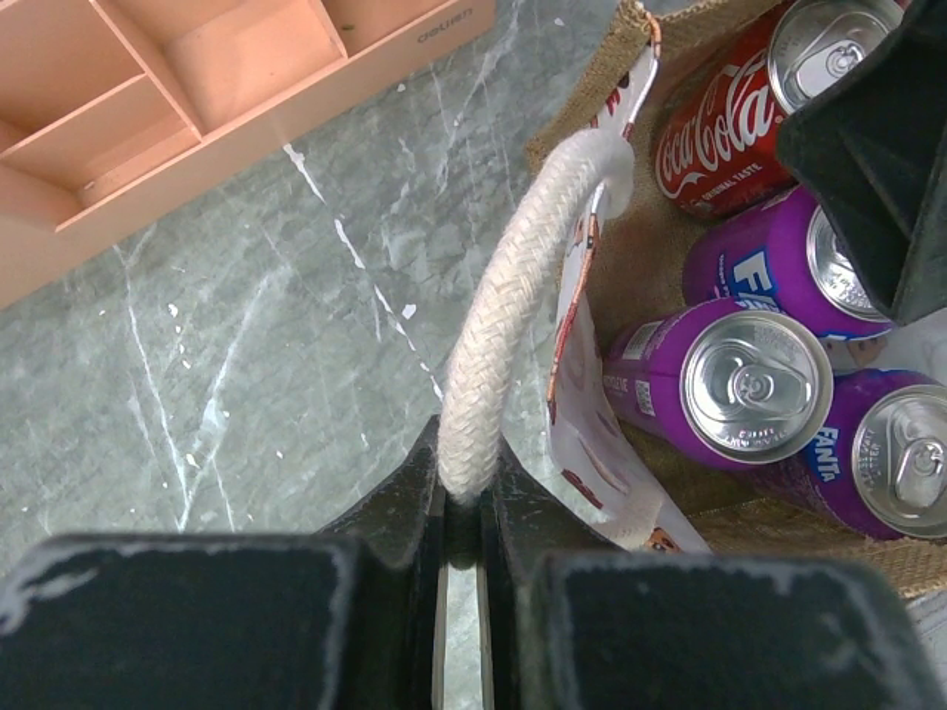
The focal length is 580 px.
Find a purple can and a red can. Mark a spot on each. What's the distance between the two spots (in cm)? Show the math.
Purple can: at (725, 377), depth ≈ 20.3 cm
Red can: at (715, 161), depth ≈ 24.7 cm
Gap in the image plane ≈ 9.3 cm
Depth gap = 24.7 − 20.3 = 4.4 cm
Distance = √(gap in the image plane² + depth gap²) = √(9.3² + 4.4²) = 10.3 cm
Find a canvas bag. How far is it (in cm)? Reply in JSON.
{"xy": [632, 287], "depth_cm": 31.4}
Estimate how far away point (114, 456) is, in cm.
31.5
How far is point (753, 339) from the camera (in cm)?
20.3
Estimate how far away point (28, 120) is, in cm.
28.2
